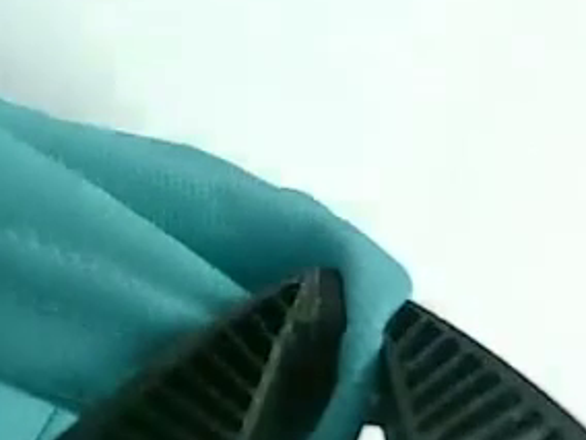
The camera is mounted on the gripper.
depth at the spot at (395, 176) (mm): 304
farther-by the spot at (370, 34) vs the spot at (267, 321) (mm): 189
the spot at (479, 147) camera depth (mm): 319
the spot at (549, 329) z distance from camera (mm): 309
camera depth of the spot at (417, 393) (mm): 111
